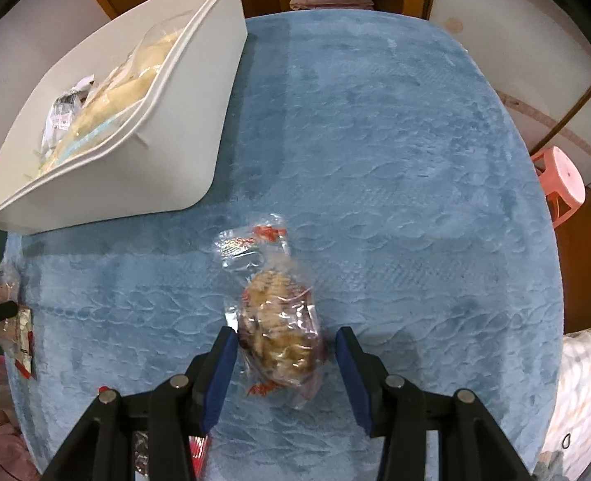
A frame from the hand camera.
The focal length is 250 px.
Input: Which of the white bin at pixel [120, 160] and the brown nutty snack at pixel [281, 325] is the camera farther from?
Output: the brown nutty snack
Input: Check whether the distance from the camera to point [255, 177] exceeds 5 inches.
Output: yes
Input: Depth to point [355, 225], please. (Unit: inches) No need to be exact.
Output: about 5 inches
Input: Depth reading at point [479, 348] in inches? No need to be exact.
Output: about 4 inches
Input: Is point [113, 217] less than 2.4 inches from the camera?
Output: no
